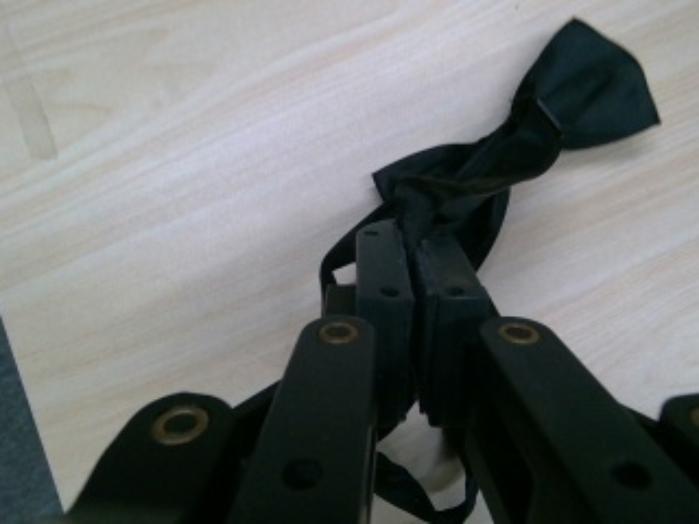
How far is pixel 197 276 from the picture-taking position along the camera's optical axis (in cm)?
16.8

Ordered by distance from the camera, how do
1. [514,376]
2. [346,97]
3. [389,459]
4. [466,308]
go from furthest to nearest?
[346,97] > [389,459] > [466,308] > [514,376]

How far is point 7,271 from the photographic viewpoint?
0.565 feet

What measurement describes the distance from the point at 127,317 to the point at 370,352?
4.87 inches

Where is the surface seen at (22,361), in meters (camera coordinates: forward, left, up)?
(0.167, 0.112, -0.034)

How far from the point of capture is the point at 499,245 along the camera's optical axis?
0.538 ft

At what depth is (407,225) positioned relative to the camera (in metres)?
0.134

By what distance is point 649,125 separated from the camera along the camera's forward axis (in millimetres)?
164

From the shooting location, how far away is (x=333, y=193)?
17.0cm

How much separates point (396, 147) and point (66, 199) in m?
0.121

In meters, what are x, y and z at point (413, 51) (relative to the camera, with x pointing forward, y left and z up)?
(0.177, -0.024, 0.079)

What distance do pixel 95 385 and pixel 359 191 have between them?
112mm

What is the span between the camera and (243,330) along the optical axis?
164mm

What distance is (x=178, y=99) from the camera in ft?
0.586

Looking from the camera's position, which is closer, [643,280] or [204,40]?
[643,280]

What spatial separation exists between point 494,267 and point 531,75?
0.236 ft

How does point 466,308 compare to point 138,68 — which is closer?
point 466,308
